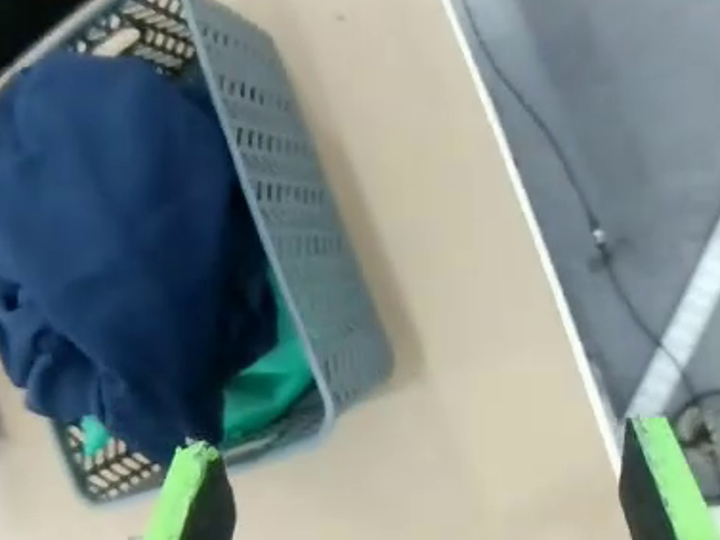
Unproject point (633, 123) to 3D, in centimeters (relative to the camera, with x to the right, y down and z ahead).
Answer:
(51.3, -28.5, 123.5)

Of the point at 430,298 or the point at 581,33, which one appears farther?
the point at 581,33

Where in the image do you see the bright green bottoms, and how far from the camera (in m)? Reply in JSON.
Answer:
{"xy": [279, 376], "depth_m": 0.458}

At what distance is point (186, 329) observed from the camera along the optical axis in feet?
1.132

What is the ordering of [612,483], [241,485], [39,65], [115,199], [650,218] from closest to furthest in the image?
[115,199], [39,65], [612,483], [241,485], [650,218]

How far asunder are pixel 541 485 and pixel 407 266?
0.175 m

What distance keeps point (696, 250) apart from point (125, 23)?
1.110 meters

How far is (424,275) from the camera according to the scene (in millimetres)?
468

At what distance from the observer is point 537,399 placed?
44.2 centimetres

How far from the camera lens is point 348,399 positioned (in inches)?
15.49

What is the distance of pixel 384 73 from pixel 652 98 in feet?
3.074

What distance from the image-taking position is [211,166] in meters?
0.358

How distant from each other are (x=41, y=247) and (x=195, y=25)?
0.153 meters

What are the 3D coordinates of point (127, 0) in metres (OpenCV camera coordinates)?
(-0.153, -0.172, 0.410)

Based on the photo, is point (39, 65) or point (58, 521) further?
point (58, 521)

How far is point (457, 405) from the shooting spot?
46.4 cm

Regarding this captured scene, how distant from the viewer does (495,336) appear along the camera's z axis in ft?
1.480

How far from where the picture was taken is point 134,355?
1.064ft

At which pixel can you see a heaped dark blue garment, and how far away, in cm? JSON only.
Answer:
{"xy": [100, 245], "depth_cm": 32.1}
